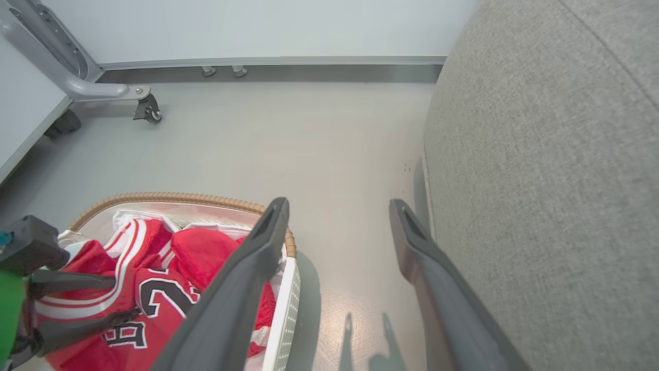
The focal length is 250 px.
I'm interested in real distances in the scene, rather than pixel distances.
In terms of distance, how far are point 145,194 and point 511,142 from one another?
0.398 meters

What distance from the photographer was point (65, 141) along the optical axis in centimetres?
65.5

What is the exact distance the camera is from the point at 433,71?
0.664m

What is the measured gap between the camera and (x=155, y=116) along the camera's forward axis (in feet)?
2.104

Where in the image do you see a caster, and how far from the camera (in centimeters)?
(141, 103), 61.6 centimeters

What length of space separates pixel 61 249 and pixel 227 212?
0.179m

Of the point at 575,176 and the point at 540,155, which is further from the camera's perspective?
the point at 540,155

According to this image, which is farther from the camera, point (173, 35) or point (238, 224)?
point (173, 35)

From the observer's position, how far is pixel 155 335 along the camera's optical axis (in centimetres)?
24.5

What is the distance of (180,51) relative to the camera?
0.632m

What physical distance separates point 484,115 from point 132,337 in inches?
15.07

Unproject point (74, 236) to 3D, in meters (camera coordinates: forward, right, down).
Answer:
(0.311, -0.330, 0.042)

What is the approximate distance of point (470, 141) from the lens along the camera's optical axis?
0.685 ft

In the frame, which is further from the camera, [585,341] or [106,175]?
[106,175]

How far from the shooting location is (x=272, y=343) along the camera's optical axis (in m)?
0.219

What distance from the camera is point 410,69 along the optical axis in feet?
2.220

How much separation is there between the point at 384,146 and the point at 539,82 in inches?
15.73

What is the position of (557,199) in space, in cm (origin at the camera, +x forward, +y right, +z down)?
(12.4, 11.4, -0.2)
